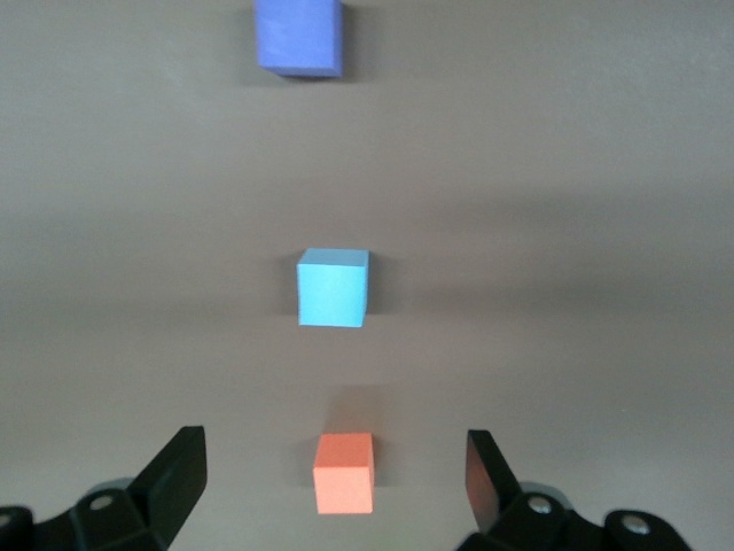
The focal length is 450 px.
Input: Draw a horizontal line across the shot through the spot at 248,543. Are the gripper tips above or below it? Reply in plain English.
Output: In the shot, the gripper tips are above the spot at 248,543.
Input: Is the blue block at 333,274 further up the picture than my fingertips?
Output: Yes.
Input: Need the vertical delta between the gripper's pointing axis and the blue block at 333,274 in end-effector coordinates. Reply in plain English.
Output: Go 34 mm up.
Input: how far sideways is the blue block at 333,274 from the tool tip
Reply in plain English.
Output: Maybe 20 mm left.
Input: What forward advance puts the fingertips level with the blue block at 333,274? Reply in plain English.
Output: 246 mm forward.
